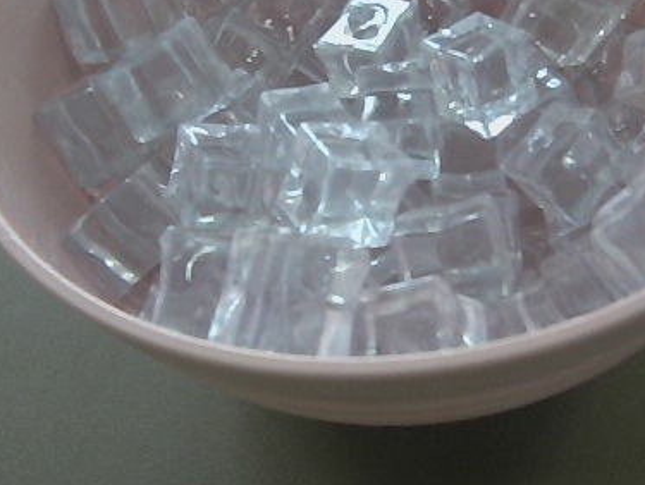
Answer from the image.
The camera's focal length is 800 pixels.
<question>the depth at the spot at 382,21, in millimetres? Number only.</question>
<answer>216</answer>
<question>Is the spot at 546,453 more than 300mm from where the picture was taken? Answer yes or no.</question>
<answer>No.</answer>
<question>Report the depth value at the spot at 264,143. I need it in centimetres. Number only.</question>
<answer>19.1</answer>
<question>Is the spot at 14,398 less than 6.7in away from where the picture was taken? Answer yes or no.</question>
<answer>No.</answer>
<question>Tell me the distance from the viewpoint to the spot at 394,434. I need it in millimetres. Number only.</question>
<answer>218</answer>
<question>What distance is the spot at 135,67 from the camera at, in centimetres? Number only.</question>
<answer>21.0</answer>
